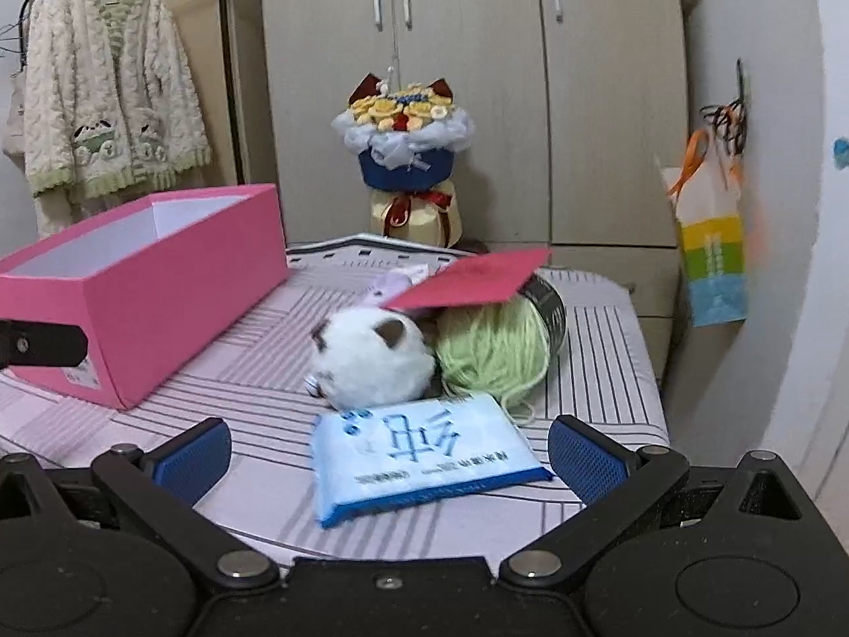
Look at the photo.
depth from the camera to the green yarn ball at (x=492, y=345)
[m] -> Close to 0.304m.
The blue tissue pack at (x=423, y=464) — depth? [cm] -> That's 25.5cm.
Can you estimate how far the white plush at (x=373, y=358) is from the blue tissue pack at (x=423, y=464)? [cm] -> They're about 7.3cm apart.
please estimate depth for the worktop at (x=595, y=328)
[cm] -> Depth: 43.0cm.
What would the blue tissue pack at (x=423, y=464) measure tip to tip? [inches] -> Looks like 4.8in.
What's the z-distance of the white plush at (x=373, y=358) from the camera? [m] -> 0.297m or so.
